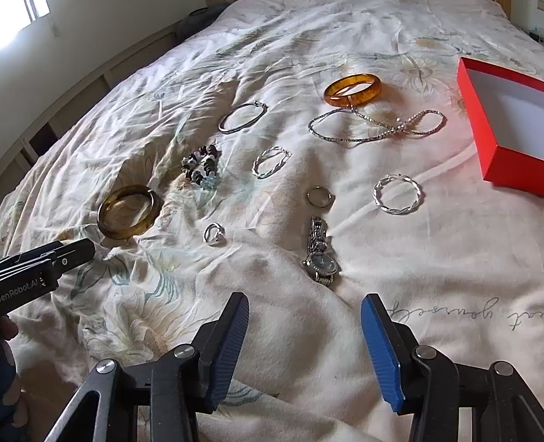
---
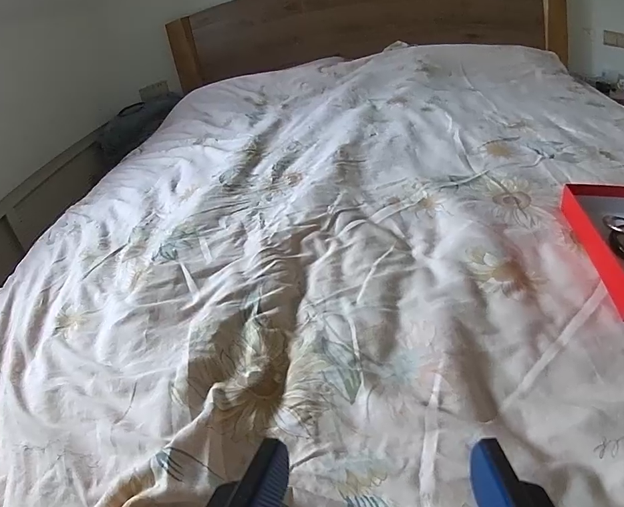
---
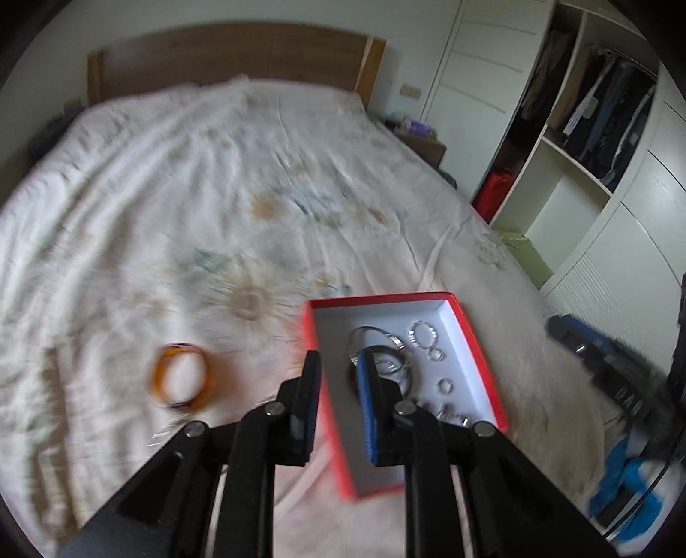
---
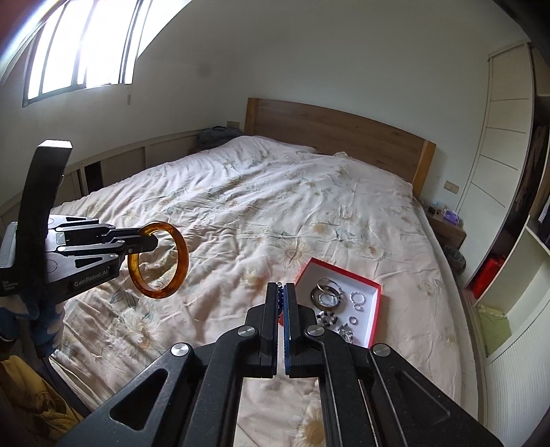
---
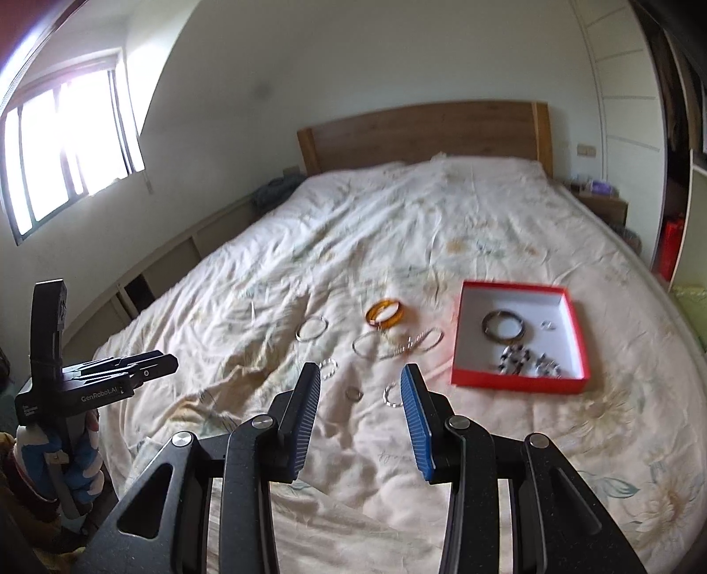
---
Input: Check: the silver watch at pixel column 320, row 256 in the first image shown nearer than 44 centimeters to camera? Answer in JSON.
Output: {"estimate": true}
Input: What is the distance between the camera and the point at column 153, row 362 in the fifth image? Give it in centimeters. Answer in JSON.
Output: {"estimate_cm": 19.0}
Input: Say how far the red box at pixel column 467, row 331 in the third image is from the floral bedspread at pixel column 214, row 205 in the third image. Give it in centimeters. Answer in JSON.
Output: {"estimate_cm": 44.3}
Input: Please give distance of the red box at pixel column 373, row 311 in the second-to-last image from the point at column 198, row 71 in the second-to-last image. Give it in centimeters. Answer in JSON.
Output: {"estimate_cm": 231.7}
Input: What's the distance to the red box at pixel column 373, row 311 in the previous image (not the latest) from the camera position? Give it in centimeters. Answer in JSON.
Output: {"estimate_cm": 45.7}
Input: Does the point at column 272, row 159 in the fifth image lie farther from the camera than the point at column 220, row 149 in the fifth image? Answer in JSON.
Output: {"estimate": true}
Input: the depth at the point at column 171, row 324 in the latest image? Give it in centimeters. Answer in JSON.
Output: {"estimate_cm": 63.8}
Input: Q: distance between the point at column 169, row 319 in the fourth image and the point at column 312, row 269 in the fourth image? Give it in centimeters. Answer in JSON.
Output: {"estimate_cm": 37.7}
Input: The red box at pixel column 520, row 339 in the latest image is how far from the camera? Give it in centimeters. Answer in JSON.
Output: {"estimate_cm": 38.4}
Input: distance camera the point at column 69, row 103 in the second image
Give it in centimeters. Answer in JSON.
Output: {"estimate_cm": 164.0}
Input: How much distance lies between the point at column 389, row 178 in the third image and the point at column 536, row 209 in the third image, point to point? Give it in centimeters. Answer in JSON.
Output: {"estimate_cm": 141.6}
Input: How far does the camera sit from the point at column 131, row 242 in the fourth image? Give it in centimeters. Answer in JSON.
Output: {"estimate_cm": 16.5}
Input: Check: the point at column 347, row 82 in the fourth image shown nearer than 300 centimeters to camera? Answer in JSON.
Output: {"estimate": true}
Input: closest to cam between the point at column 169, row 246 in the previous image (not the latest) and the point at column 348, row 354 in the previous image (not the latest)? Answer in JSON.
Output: {"estimate": "point at column 348, row 354 in the previous image (not the latest)"}
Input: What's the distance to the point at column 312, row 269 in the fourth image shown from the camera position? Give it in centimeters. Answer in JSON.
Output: {"estimate_cm": 55.8}
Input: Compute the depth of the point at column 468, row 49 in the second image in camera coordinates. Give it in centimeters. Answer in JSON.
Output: {"estimate_cm": 136.2}
